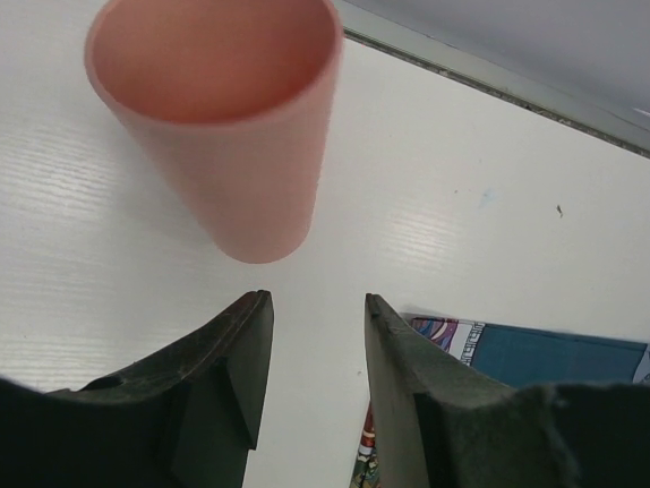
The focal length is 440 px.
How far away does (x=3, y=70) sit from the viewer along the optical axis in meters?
0.22

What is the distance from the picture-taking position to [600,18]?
0.897 feet

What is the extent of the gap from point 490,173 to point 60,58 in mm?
297

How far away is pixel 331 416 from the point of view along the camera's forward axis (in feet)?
1.06

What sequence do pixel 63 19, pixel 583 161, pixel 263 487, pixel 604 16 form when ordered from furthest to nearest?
pixel 583 161 > pixel 263 487 > pixel 604 16 > pixel 63 19

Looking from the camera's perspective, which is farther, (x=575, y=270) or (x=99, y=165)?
(x=575, y=270)

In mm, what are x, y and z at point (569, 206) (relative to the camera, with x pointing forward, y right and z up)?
(388, 216, 33)

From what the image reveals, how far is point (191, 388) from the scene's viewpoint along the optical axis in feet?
0.23

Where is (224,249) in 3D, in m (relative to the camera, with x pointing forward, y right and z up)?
(0.265, -0.060, -0.003)

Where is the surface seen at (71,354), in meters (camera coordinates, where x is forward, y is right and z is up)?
(0.253, -0.146, -0.064)

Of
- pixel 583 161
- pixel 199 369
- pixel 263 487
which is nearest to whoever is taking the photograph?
pixel 199 369

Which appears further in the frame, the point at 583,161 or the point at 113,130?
the point at 583,161

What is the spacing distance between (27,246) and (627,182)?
0.48 m

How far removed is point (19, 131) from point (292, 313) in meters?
0.19

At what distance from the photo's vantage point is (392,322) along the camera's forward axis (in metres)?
0.11

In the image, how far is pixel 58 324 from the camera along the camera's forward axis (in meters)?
0.25

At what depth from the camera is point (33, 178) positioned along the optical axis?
0.23 meters

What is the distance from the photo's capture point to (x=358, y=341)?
0.32 metres

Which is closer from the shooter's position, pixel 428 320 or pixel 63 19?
pixel 63 19

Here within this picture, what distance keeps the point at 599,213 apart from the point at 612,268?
0.06 meters

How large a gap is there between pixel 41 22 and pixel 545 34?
30.9cm

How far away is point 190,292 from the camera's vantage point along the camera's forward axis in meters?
0.27

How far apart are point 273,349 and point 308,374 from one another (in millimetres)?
34
